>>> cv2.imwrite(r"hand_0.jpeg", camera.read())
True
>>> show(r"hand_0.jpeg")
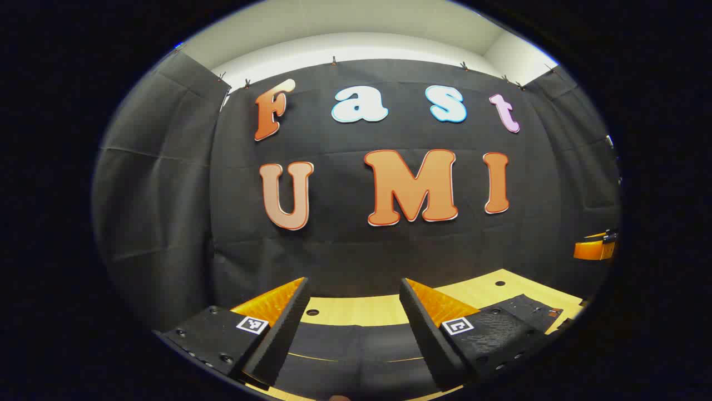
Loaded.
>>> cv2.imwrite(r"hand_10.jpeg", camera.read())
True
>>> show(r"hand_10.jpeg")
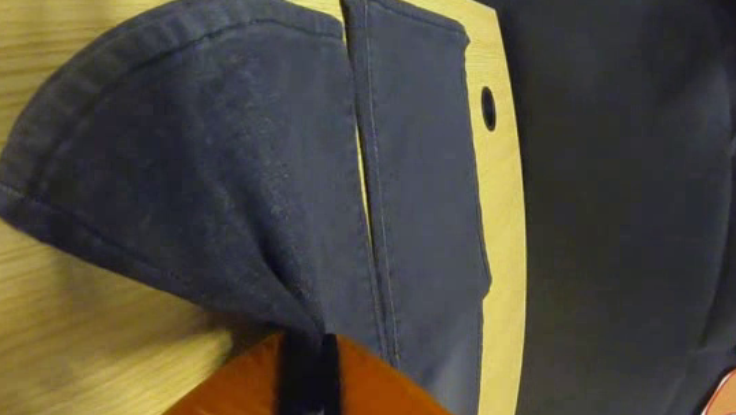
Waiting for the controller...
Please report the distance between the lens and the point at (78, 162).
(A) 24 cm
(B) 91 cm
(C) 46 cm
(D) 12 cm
D
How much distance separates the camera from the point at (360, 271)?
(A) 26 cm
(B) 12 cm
A
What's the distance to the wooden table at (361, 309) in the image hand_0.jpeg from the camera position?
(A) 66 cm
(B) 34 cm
A
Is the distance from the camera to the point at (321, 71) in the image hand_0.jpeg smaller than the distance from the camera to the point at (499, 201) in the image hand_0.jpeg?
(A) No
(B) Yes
A
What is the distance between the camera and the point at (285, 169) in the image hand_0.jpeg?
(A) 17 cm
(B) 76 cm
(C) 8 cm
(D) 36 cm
B
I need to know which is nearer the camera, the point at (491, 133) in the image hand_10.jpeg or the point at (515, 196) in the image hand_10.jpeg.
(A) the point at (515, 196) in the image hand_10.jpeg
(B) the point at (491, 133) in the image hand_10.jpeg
B
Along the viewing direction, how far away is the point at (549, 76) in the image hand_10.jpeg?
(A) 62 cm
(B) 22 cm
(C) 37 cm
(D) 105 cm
A
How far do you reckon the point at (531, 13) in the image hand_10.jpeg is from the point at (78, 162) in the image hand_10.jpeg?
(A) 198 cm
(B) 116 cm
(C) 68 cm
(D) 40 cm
C
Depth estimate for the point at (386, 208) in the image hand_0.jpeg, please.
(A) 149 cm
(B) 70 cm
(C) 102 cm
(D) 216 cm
B
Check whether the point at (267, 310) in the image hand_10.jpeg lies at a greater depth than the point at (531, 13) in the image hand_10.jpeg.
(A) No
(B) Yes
A
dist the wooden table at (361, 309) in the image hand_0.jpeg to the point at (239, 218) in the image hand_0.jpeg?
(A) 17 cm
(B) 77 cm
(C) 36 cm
B
